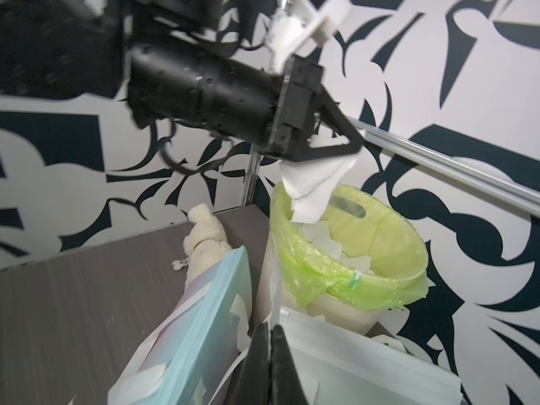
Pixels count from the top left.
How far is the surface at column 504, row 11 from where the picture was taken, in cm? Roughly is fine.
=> Approximately 37 centimeters.
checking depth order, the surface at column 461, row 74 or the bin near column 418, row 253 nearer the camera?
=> The nearer one is the bin near column 418, row 253.
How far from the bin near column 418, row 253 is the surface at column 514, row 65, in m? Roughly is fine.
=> Straight line: 0.33 meters.
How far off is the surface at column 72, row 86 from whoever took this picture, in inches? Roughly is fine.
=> Close to 6 inches.
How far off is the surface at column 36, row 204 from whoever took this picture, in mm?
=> I'd say 526 millimeters.
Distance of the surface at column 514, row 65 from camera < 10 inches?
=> Nope.
